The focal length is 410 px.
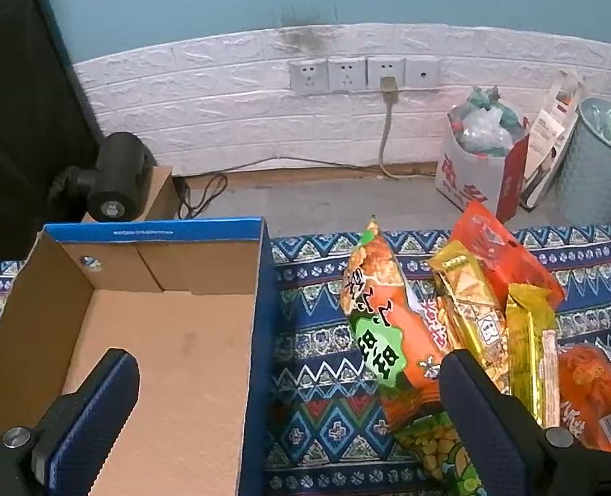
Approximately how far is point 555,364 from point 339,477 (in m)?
0.20

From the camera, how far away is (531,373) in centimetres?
27.5

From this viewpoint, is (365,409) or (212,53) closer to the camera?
(365,409)

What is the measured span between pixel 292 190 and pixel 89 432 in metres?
1.00

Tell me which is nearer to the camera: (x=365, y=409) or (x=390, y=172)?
(x=365, y=409)

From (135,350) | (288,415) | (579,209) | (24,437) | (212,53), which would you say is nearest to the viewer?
(24,437)

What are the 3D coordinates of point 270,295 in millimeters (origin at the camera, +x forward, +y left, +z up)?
(353, 30, -41)

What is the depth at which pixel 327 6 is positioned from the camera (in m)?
0.73

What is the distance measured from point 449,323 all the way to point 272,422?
17.9cm

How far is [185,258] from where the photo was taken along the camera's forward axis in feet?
1.23

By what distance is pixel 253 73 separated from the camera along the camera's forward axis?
0.85 meters

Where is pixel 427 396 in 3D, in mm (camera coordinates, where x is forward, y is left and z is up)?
(265, -87, -105)

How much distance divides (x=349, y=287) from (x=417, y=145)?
770mm

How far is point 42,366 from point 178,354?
0.14 meters

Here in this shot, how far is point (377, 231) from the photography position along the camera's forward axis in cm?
34.4

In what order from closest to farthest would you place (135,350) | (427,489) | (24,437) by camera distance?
(24,437), (427,489), (135,350)

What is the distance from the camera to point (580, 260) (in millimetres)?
406

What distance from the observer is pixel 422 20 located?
0.75 meters

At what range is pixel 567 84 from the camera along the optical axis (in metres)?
0.78

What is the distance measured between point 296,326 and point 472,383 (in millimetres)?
304

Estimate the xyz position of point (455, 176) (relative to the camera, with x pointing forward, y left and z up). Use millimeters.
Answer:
(857, -337, 159)

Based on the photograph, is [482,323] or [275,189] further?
[275,189]

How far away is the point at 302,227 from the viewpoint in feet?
3.24
